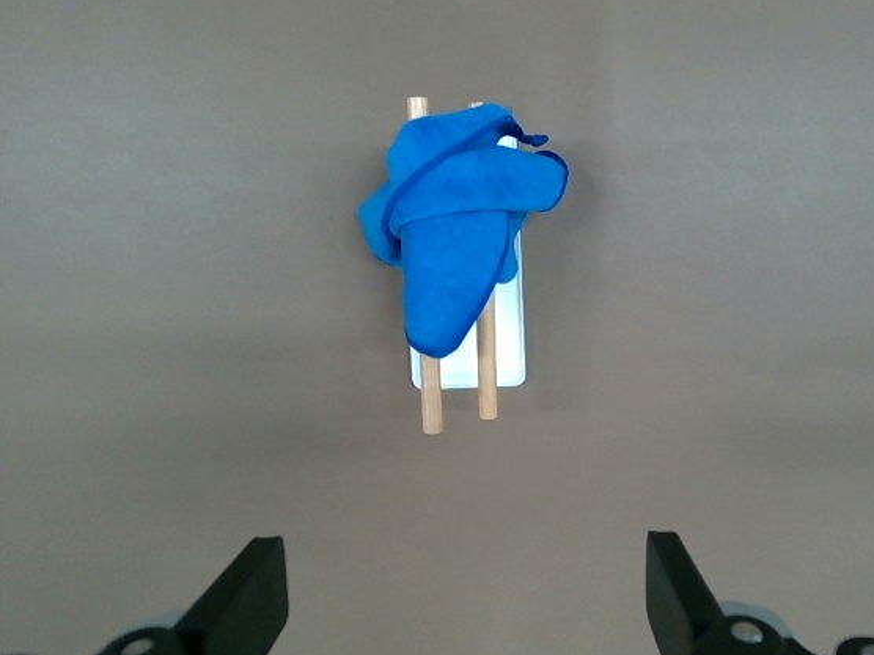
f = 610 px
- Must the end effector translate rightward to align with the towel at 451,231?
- no
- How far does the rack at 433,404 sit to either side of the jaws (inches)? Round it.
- 2 inches left
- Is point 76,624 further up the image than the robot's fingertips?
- no
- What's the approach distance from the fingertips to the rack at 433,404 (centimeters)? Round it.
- approx. 28 centimeters
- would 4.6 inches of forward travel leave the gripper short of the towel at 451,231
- yes
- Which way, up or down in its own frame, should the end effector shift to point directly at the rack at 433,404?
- down
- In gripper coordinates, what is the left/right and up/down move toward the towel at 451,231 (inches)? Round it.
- 1 inch left; 4 inches up
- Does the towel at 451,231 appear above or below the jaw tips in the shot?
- above
